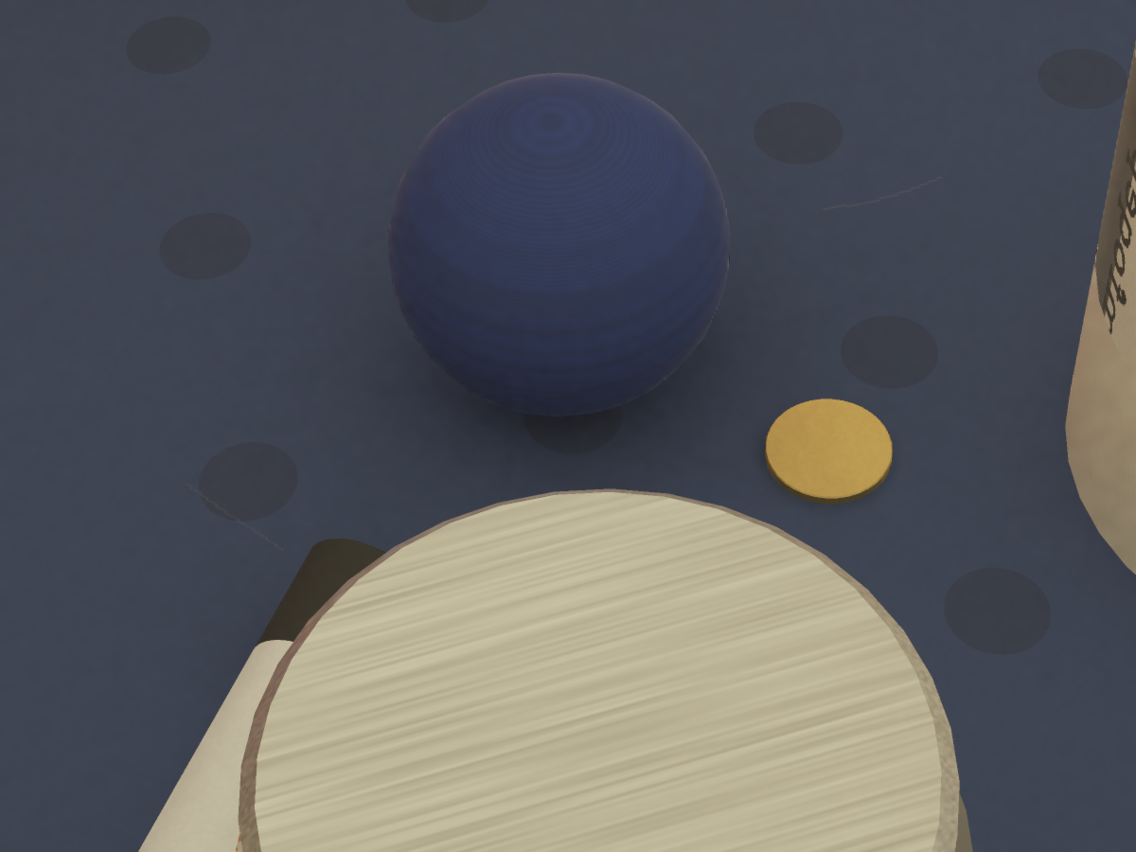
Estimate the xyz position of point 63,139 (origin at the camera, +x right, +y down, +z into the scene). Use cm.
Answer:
(-9.7, -5.5, 46.2)

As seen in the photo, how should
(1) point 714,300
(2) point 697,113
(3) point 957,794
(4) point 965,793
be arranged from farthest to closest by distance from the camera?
(2) point 697,113 > (1) point 714,300 > (4) point 965,793 > (3) point 957,794

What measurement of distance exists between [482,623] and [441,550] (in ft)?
0.04

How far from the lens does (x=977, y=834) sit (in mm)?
360

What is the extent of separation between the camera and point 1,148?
0.46 metres

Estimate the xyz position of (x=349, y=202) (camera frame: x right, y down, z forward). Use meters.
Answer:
(-0.041, -0.042, 0.449)

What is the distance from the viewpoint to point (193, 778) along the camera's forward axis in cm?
34.9

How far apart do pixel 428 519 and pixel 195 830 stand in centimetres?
7.9

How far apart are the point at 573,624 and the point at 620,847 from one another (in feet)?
0.09

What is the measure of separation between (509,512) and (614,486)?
13.5 cm

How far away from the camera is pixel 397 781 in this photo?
9.80 inches

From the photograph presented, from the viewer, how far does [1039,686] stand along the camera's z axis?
1.233ft

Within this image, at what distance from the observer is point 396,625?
261mm

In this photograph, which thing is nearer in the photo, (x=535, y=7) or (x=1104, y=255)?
(x=1104, y=255)

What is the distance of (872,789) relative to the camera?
24.6cm

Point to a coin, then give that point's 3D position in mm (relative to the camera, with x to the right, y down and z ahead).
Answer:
(828, 452), at (44, 4, 404)

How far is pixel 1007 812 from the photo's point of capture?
1.188 feet

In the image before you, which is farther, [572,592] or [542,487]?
[542,487]
